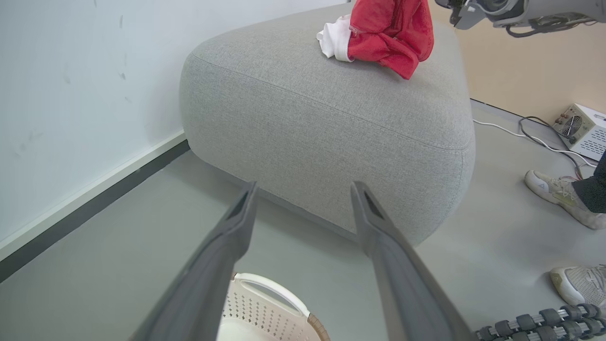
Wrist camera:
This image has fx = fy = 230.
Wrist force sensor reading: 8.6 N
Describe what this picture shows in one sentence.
A gripper's two fingers point into a room with a grey upholstered seat holding a red and white cloth, a white basket on the grey floor, and someone's shoes at the right edge.

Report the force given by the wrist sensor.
8.6 N

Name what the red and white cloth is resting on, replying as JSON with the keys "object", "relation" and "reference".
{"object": "red and white cloth", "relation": "on", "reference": "grey upholstered seat"}

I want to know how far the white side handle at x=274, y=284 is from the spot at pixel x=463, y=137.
about 13.7in

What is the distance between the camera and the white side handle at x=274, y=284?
about 12.0in

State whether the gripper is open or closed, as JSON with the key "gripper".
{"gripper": "open"}

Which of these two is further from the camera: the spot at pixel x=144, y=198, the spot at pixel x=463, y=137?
the spot at pixel x=144, y=198

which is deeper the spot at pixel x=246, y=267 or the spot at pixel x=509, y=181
the spot at pixel x=509, y=181

